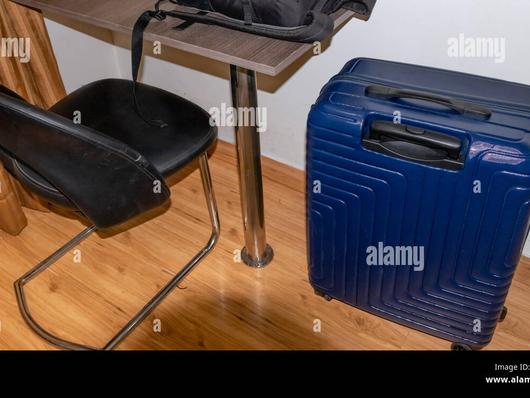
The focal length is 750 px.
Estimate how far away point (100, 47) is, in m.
2.75
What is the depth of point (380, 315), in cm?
208.8
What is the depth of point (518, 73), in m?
1.98
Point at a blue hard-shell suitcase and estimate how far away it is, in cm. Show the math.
Position in the image: (425, 194)
Opposite edges: (418, 329), (431, 69)
Span in pixels = sqrt((431 - 418)^2 + (329 - 69)^2) = 260 px
True span: about 63.8 cm
Distance from the camera = focal length * true span / span in pixels = 750 * 63.8 / 260 = 184.0 cm
